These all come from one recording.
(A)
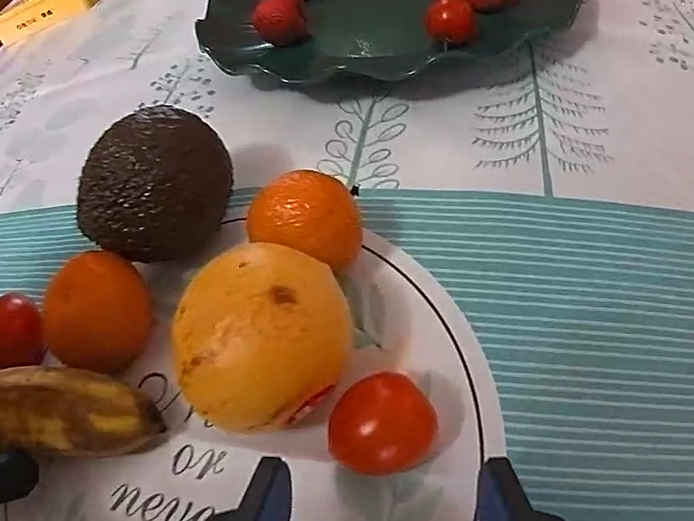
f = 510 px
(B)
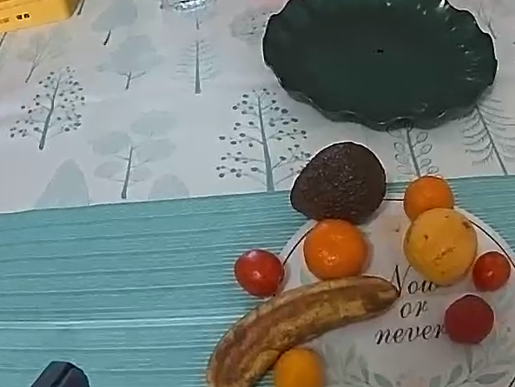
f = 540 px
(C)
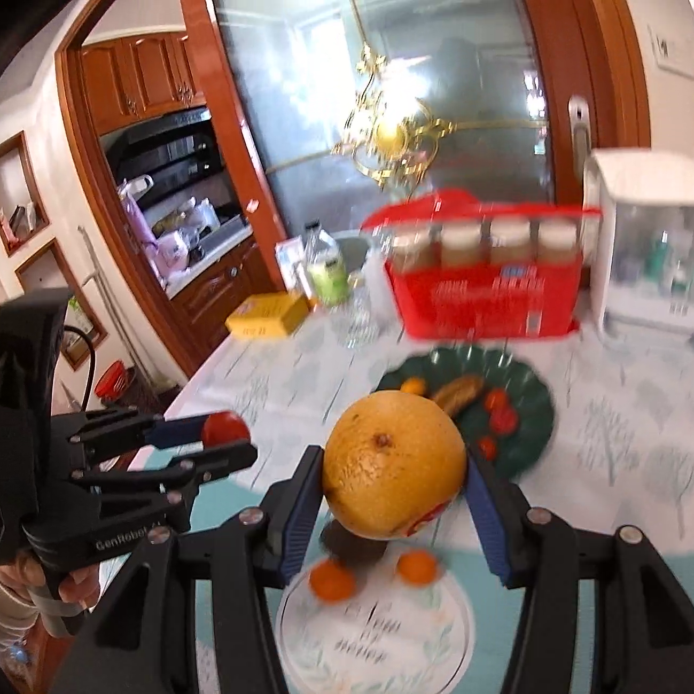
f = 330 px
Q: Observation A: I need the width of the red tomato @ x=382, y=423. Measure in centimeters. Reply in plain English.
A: About 3.0 centimeters across.
